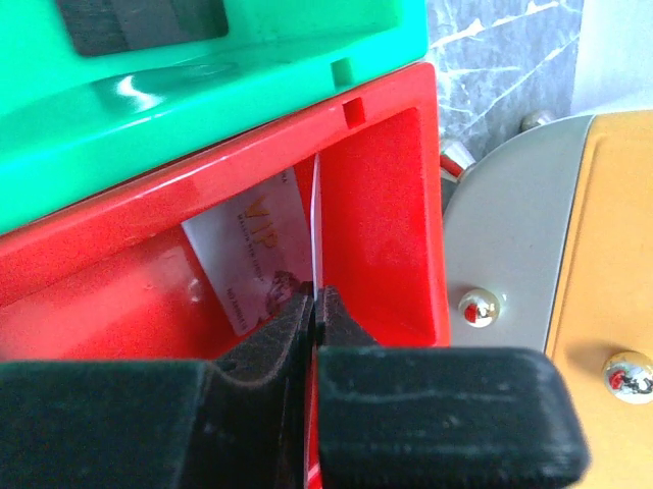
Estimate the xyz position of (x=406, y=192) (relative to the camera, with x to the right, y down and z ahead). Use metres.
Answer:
(0.025, -0.017, 0.137)

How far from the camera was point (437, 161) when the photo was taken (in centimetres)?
13.0

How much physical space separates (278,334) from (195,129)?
0.158 ft

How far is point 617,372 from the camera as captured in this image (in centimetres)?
18.2

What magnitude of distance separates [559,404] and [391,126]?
0.107 meters

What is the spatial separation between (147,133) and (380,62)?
6.2cm

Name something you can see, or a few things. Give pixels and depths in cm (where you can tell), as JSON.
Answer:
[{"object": "red bin", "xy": [378, 204], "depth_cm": 14.9}, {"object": "thin card", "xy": [315, 219]}]

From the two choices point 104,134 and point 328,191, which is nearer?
point 104,134

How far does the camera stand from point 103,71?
0.129 m

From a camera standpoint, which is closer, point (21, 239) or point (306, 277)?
point (21, 239)

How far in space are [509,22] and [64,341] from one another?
316mm

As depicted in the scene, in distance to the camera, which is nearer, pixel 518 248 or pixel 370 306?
pixel 370 306

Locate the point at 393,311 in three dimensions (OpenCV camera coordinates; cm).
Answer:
(2.6, 3.1, 17.8)

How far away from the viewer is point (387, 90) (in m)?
0.107

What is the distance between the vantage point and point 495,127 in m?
0.301

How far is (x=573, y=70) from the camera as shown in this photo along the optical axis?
0.358 meters

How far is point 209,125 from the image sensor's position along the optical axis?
0.080 m

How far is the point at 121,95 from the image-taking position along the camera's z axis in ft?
0.312
